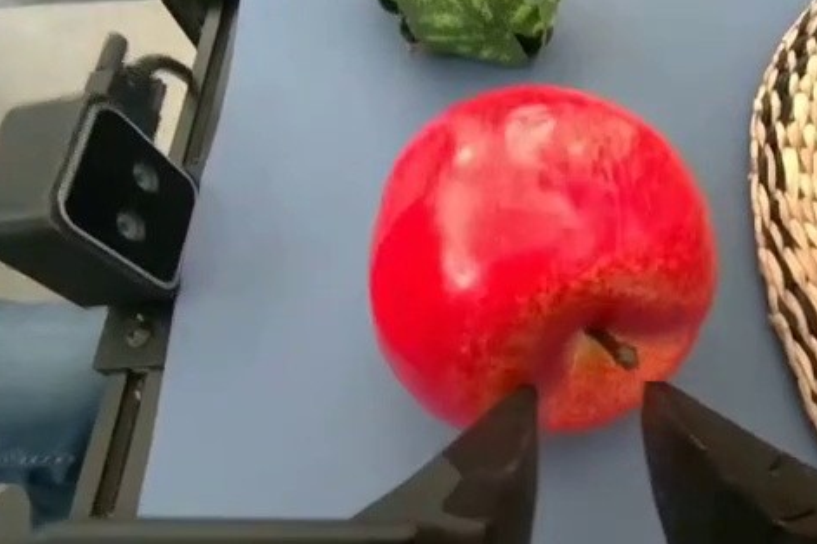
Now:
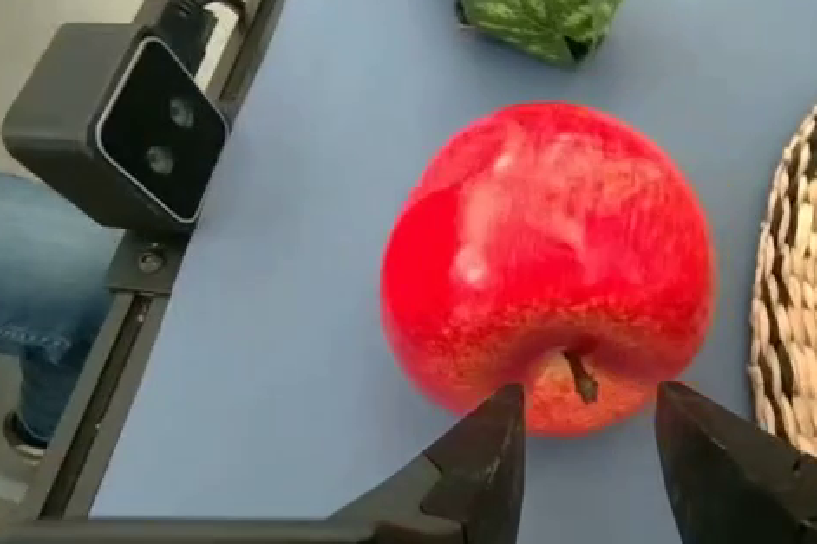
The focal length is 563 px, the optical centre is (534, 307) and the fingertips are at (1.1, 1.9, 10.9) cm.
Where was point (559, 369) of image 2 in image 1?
[586, 349]
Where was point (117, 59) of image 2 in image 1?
[69, 129]
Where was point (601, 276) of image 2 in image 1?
[600, 236]
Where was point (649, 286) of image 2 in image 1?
[652, 229]
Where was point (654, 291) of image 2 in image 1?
[659, 232]
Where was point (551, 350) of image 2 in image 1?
[573, 332]
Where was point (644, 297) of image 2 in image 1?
[650, 241]
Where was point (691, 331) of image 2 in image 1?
[704, 267]
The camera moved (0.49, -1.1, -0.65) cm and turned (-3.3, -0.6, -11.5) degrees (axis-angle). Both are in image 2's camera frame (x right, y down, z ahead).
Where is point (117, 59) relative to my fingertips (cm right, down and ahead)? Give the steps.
Match in image 1: (69, 129)
Lens distortion: small
With the camera's turn undone = (69, 129) rotated by (3.3, 0.6, 11.5) degrees = (116, 4)
Shift in y = 4 − 59 = -55 px
Pixels from centre = 4 − 307 = -303 px
Depth = (focal length × move down − pixels from centre × move ahead) ÷ shift = (563 × (-1.1) − (-303) × (-0.65)) ÷ (-55) = (-619.3 − 196.95) ÷ (-55) = -816.25 ÷ (-55) = 14.8 cm
Right of the camera ≈ -11.1 cm
Down from the camera ≈ -6.6 cm
Offset = (right, down, depth) − fingertips = (-11.1, -6.6, 14.8) − (1.1, 1.9, 10.9) = (-12.2, -8.5, 3.9) cm
Would closing now pinch that exact spot? no
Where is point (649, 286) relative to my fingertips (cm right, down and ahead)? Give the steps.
Match in image 1: (652, 229)
Lens distortion: small
With the camera's turn undone = (652, 229) rotated by (3.3, 0.6, 11.5) degrees = (676, 222)
Shift in y = 222 − 286 = -64 px
Pixels from centre = 222 − 307 = -85 px
Depth = (focal length × move down − pixels from centre × move ahead) ÷ shift = (563 × (-1.1) − (-85) × (-0.65)) ÷ (-64) = (-619.3 − 55.25) ÷ (-64) = -674.55 ÷ (-64) = 10.5 cm
Right of the camera = (x − centre x) × depth ÷ focal length = (649 − 534) × 10.5 ÷ 563 = 2.1 cm
Down from the camera = (y − centre y) × depth ÷ focal length = (286 − 307) × 10.5 ÷ 563 = -0.4 cm
Offset = (right, down, depth) − fingertips = (2.1, -0.4, 10.5) − (1.1, 1.9, 10.9) = (1.0, -2.3, -0.4) cm
Would closing now pinch that exact spot? no
